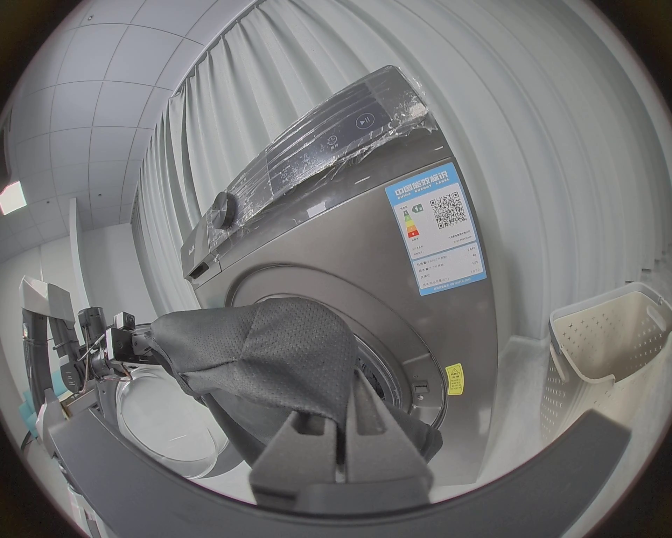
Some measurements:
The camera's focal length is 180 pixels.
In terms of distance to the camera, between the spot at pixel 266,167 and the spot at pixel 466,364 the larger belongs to the spot at pixel 266,167.
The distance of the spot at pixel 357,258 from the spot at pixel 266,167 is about 167 mm.
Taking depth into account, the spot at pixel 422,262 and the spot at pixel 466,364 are 131 mm apart.
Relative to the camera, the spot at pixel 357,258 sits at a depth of 189 mm.
